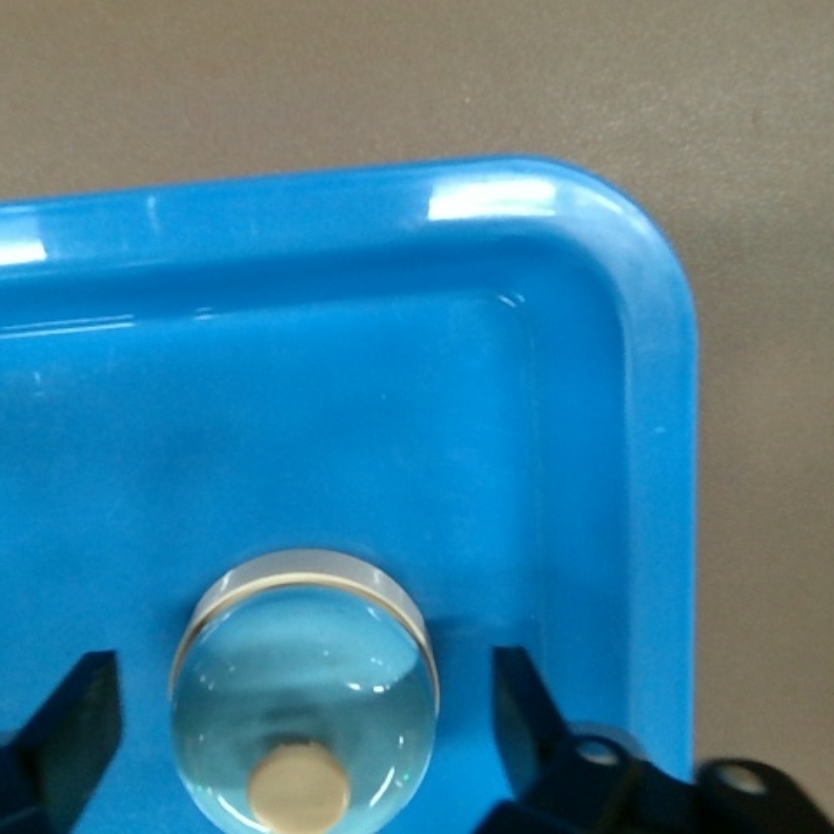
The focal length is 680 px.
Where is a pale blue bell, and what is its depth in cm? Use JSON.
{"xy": [306, 695], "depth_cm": 13.2}
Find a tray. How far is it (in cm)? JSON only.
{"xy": [313, 364], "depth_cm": 15.2}
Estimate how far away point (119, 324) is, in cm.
14.9
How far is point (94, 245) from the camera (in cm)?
11.8
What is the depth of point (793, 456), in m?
0.162
